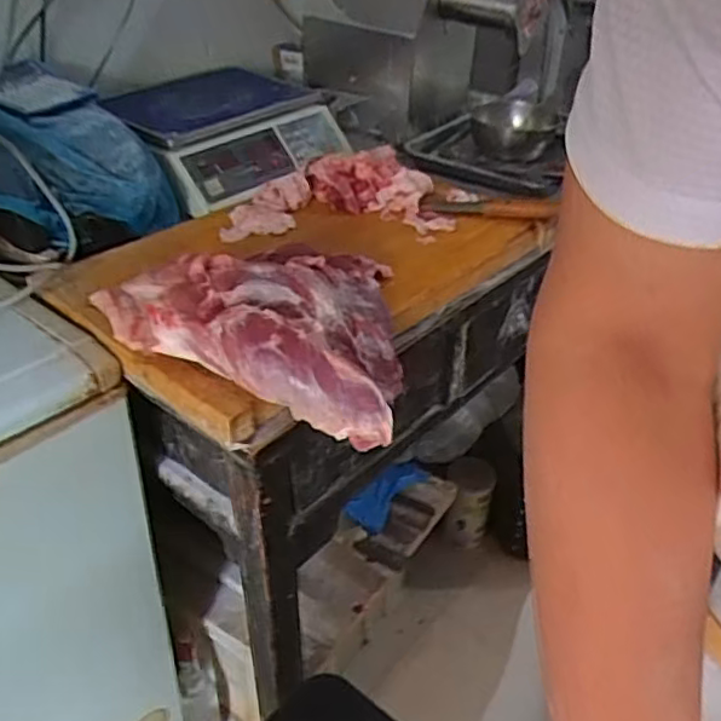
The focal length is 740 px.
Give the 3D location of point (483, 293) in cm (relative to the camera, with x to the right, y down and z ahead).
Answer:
(16.7, -9.1, 100.9)

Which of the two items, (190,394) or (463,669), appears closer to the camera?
(190,394)

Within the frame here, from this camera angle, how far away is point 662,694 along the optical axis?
30.0cm

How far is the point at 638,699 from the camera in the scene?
300 mm

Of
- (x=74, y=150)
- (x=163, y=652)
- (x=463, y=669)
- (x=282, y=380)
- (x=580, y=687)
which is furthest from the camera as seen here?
(x=463, y=669)

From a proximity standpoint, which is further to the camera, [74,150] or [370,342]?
[74,150]

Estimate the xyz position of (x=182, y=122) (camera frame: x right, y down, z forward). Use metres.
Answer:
(-0.297, -0.396, 1.237)

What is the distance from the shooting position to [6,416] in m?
0.705

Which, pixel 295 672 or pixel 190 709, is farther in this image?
pixel 190 709

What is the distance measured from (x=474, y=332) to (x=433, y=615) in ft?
2.735

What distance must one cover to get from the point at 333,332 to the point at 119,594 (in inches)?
19.50

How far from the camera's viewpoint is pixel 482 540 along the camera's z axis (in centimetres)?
176.5

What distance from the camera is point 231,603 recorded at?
122.1cm

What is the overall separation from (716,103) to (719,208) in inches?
1.52

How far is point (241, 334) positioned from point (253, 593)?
0.391 m

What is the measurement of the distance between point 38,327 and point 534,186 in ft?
2.722

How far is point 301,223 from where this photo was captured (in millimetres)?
1065

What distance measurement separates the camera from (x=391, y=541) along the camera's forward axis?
4.411 feet

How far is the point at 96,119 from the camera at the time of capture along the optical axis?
3.294ft

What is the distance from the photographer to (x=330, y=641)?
1.172 meters

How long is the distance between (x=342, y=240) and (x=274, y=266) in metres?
0.301

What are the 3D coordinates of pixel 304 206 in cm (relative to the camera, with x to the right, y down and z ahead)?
(-8.4, -22.9, 110.2)

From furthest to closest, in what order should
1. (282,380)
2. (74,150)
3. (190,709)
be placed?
1. (190,709)
2. (74,150)
3. (282,380)
